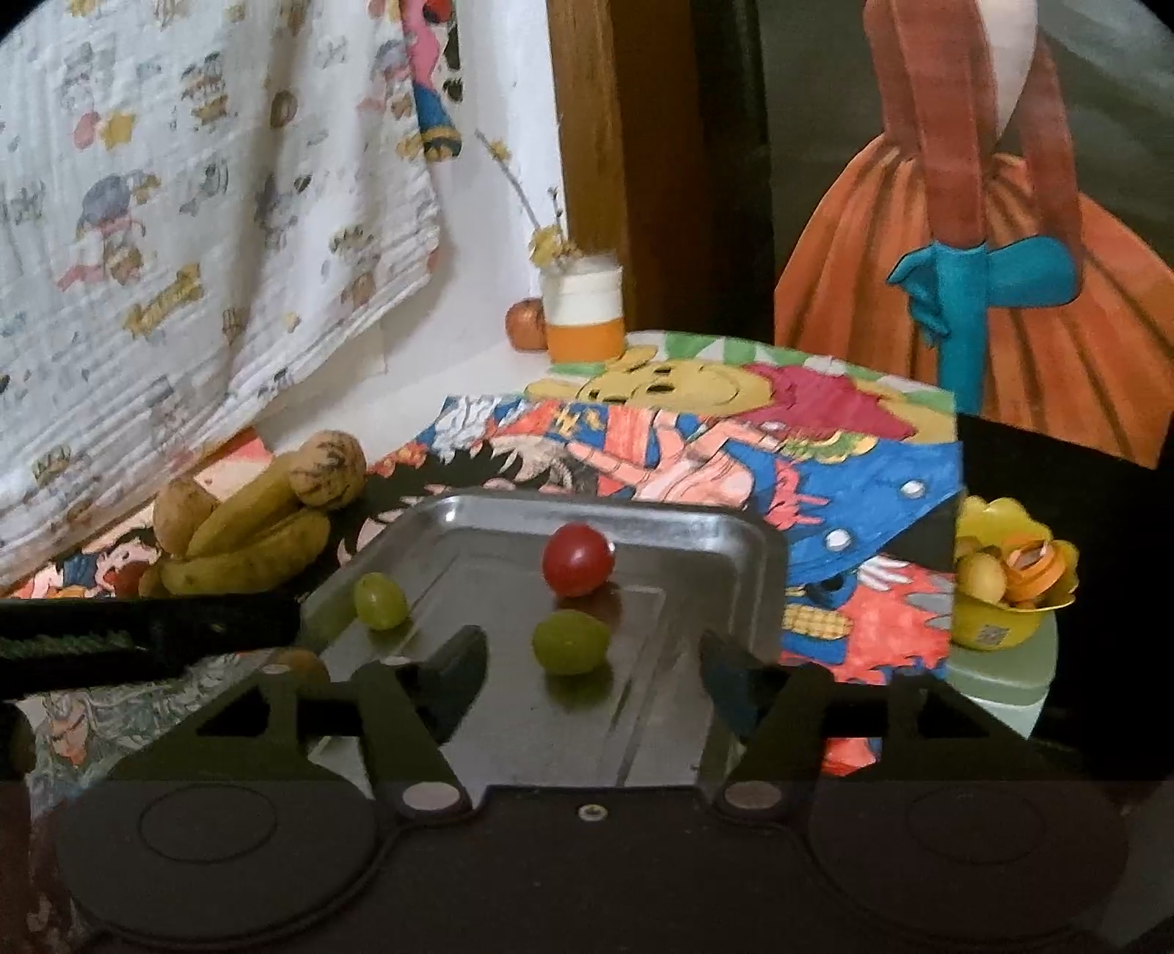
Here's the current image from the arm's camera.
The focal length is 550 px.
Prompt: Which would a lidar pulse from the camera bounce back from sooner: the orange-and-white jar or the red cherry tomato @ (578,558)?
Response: the red cherry tomato

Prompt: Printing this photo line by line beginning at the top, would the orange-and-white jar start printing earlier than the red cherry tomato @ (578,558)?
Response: yes

